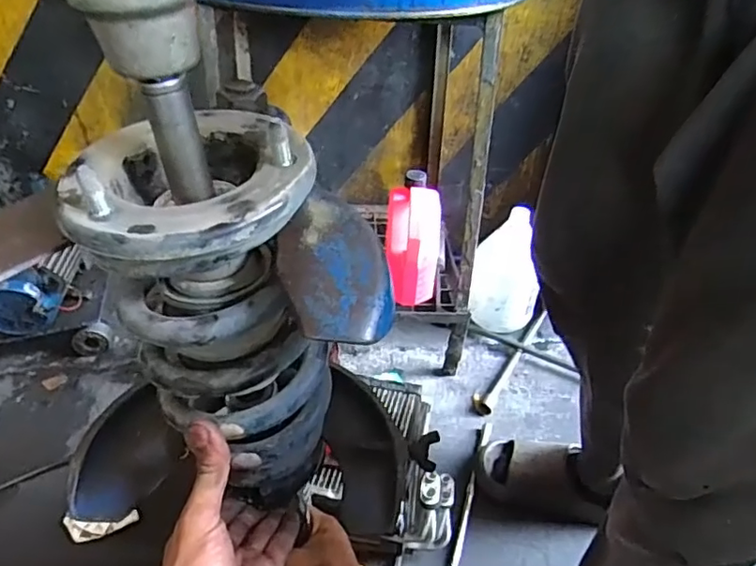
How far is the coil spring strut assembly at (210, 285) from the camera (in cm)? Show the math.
Edges: (240, 109), (267, 507)
Actual span ≈ 26.6 cm
Span in pixels = sqrt((267 - 240)^2 + (507 - 109)^2) = 399 px
Focal length ≈ 580 px
Depth = focal length * actual span / span in pixels = 580 * 26.6 / 399 = 38.7 cm
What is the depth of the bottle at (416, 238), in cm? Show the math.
Edges: (413, 169), (413, 306)
Actual span ≈ 25.9 cm
Span in pixels = 306 - 169 = 137 px
Depth = focal length * actual span / span in pixels = 580 * 25.9 / 137 = 109.6 cm
